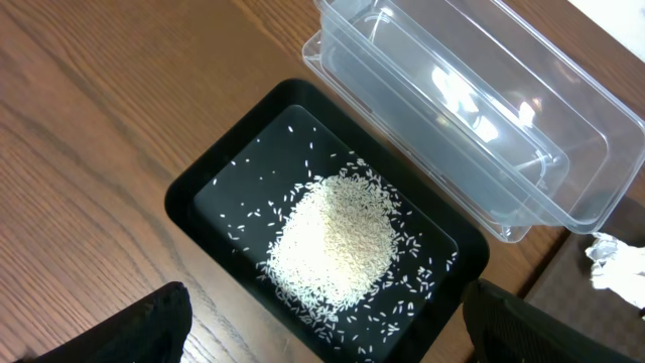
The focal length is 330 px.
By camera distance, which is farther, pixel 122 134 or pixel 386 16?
pixel 386 16

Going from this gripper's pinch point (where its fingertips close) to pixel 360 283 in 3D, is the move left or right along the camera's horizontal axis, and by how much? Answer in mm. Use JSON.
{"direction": "right", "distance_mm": 37}

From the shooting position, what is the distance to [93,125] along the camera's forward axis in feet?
1.104

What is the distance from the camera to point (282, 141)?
0.354m

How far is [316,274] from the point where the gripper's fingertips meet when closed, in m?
0.239

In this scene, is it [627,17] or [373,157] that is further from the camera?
[627,17]

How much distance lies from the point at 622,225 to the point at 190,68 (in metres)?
0.531

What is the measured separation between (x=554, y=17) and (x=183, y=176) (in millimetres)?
524

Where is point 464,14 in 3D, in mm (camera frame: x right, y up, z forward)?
(147, 177, 343)

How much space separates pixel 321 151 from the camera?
357 mm

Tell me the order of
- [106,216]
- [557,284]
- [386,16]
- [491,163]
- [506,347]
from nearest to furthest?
1. [506,347]
2. [491,163]
3. [106,216]
4. [557,284]
5. [386,16]

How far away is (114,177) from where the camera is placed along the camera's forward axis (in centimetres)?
32.7

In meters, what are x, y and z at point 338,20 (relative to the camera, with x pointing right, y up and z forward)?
(0.011, 0.140, 0.284)

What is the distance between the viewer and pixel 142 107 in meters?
0.347

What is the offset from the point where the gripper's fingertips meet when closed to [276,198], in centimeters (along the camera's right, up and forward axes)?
(-4.9, 1.7, 24.4)

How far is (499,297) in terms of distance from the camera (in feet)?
0.259

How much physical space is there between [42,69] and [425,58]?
16.84 inches

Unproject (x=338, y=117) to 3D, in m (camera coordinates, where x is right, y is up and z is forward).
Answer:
(0.014, 0.070, 0.357)

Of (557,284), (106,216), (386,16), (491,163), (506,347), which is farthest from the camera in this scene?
(386,16)

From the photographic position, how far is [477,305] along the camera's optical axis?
88 millimetres

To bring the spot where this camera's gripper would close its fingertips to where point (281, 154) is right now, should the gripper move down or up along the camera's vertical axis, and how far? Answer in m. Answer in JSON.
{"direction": "up", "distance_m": 0.063}

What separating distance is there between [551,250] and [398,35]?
1.014ft

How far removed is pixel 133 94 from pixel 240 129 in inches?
4.99

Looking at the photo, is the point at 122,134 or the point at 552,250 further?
the point at 552,250

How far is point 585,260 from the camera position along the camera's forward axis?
0.365m

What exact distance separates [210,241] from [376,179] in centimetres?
18.3

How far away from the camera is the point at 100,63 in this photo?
1.158 ft
